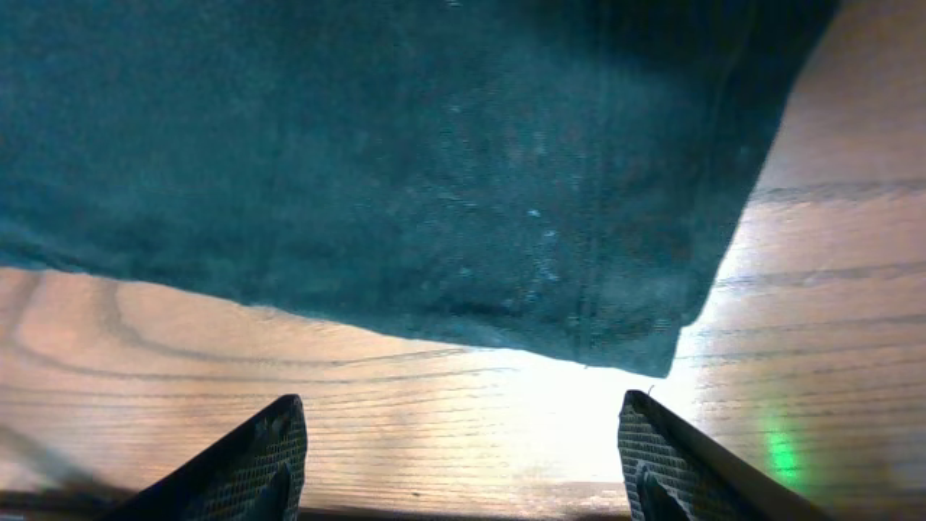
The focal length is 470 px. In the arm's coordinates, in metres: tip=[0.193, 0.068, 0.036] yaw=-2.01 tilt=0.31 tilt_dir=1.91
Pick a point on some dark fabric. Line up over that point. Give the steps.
Dark fabric: pixel (455, 171)
Spot straight below the gripper: (496, 286)
Offset right in the picture ≈ -0.012 m
Offset up in the picture ≈ 0.032 m
Picture right, in the arm's axes = (cos(yaw), sin(yaw)) = (cos(-2.01), sin(-2.01)) = (-0.425, -0.905)
Picture up, in the arm's axes = (-sin(yaw), cos(yaw)) = (0.905, -0.425)
Move = offset right · picture right + offset up · picture up = -0.012 · (-0.425, -0.905) + 0.032 · (0.905, -0.425) = (0.034, -0.003) m
Target = tip + move = (0.193, 0.068) + (0.034, -0.003) = (0.227, 0.065) m
Length of the move = √(0.034² + (-0.003)²) = 0.034 m
Already lined up (within 0.02 m)? 0.034 ≥ 0.02, so no
